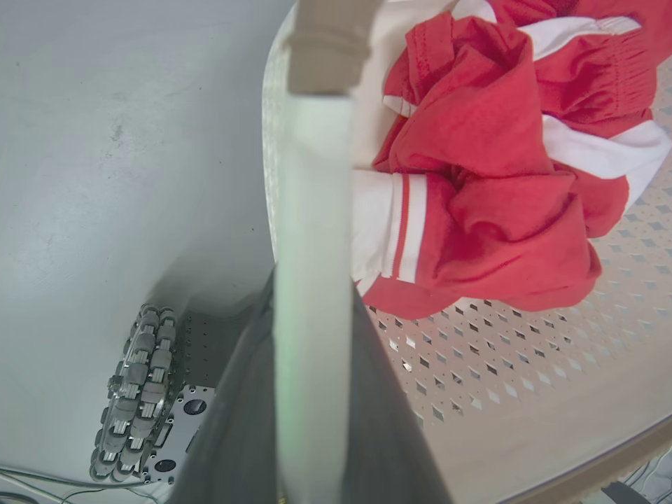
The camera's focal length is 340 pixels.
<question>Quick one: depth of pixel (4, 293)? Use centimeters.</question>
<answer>Approx. 41.5 centimeters.</answer>
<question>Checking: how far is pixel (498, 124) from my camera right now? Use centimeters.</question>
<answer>Approx. 17.5 centimeters.</answer>
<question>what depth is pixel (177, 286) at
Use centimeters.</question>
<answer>Approx. 48.7 centimeters.</answer>
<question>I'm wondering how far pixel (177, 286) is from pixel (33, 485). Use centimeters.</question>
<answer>Approx. 47.3 centimeters.</answer>
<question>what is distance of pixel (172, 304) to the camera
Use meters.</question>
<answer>Approx. 0.495 meters.</answer>
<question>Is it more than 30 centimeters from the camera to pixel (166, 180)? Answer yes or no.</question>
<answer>Yes.</answer>
